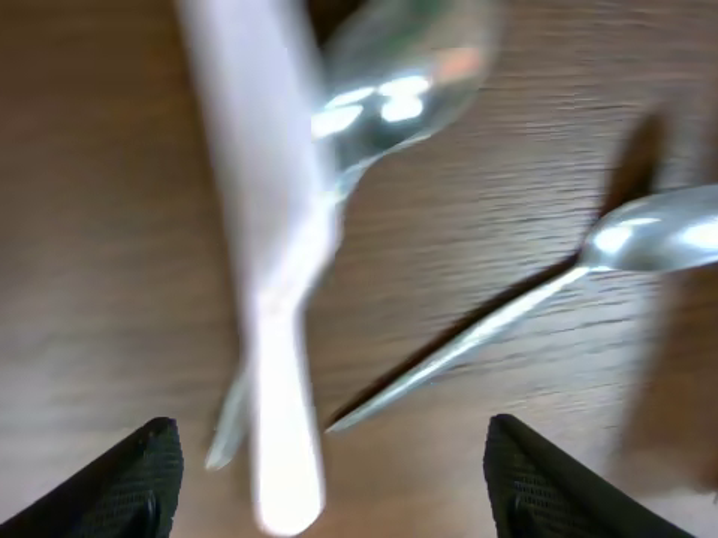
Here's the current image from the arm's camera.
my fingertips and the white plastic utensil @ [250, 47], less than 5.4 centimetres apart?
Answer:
no
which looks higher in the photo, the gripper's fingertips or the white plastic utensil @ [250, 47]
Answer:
the white plastic utensil @ [250, 47]
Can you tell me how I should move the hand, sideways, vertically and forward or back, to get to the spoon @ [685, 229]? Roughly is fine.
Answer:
right: 9 centimetres, up: 3 centimetres, forward: 4 centimetres
